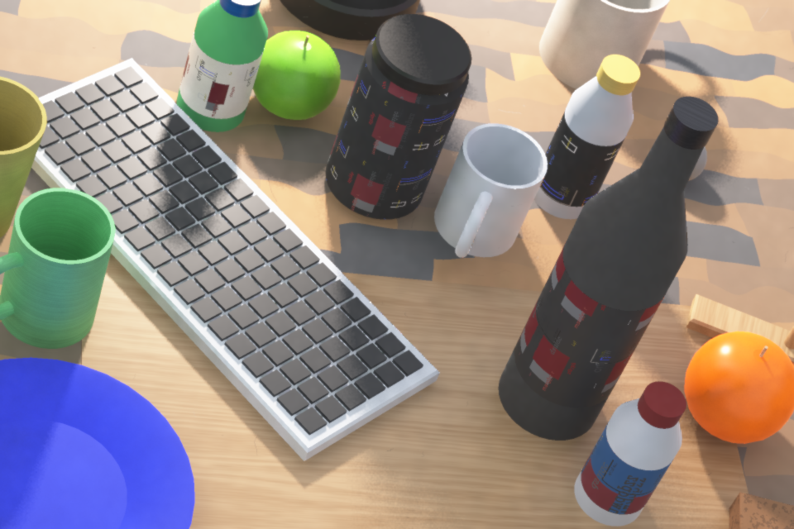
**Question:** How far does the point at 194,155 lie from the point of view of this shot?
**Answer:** 1.58 m

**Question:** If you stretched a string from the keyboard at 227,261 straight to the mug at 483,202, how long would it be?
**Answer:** 0.19 m

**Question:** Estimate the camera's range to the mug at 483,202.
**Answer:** 1.56 m

